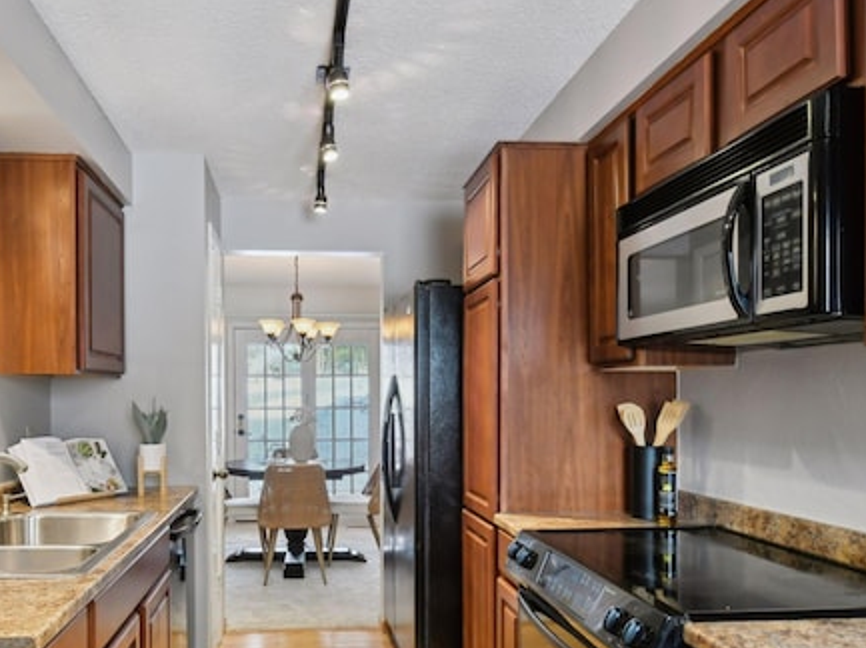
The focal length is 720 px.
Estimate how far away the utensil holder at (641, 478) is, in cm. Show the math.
Opposite edges: (644, 445), (641, 520)
Actual size ≈ 24.1 cm
Size in pixels = √((644 - 641)² + (520 - 445)²) = 75 px
Depth = focal length × actual size / size in pixels = 720 × 24.1 / 75 = 231.4 cm
